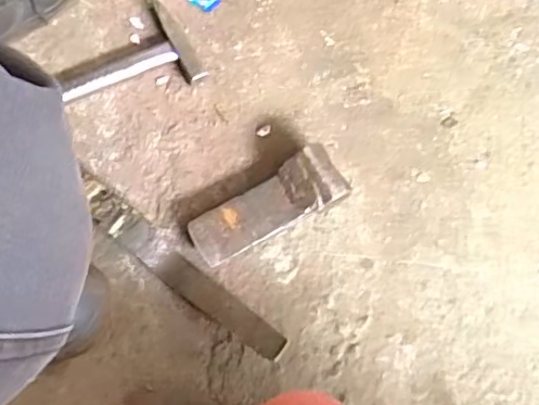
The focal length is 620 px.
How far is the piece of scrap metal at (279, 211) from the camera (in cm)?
60.4
